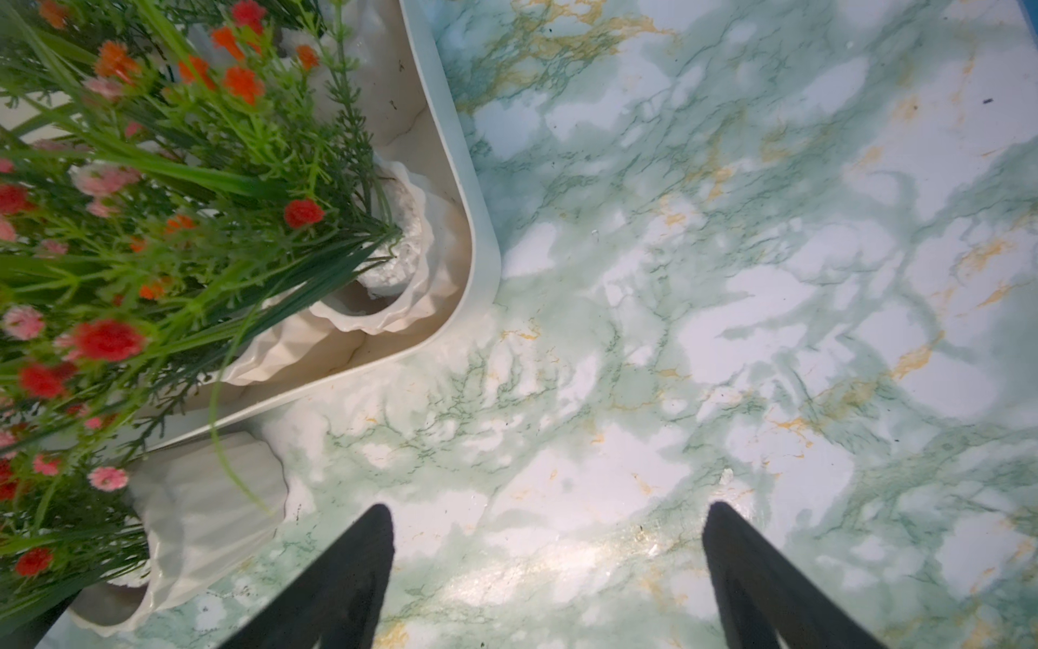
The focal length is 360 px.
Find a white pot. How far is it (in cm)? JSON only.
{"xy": [207, 528], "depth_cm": 22.1}
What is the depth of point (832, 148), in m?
0.229
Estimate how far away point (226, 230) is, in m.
0.119
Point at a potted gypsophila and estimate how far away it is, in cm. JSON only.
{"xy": [189, 208], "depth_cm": 11.2}
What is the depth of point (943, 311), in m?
0.218
